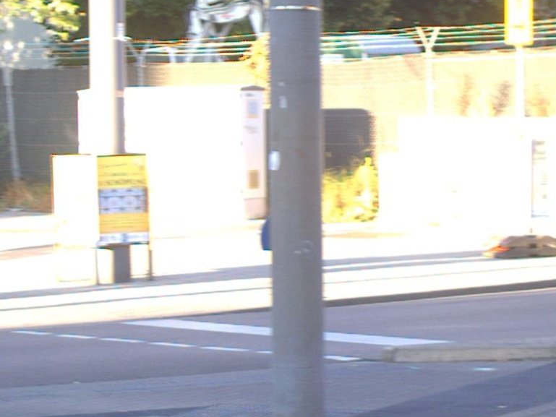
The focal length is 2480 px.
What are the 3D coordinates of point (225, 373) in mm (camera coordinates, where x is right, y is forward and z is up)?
(-328, 15683, -1041)

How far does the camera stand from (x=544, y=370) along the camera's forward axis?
50.2ft

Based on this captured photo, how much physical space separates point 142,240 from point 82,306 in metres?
2.20

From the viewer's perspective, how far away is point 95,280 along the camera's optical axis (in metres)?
25.2

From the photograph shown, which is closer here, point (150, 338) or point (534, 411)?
point (534, 411)

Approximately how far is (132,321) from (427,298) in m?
3.22

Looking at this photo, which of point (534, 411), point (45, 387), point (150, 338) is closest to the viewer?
point (534, 411)

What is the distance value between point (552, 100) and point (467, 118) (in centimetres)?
114

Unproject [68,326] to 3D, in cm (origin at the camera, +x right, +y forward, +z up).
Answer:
(-174, 2056, -97)

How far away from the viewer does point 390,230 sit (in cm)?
3222

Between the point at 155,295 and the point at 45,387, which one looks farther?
the point at 155,295

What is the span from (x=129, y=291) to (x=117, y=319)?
2491 mm

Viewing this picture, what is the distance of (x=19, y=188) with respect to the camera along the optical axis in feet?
128

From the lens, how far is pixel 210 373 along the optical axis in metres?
15.7

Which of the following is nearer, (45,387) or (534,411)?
(534,411)

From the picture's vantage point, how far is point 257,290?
23.4m

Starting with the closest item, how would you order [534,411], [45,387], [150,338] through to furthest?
[534,411]
[45,387]
[150,338]

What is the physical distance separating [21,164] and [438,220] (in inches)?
345

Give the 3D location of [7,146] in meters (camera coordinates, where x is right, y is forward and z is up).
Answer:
(-4.30, 39.28, 0.98)

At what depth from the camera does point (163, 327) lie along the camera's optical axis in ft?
66.6

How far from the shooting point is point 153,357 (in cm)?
1714

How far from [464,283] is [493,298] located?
1.00 meters

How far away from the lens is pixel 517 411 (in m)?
13.2
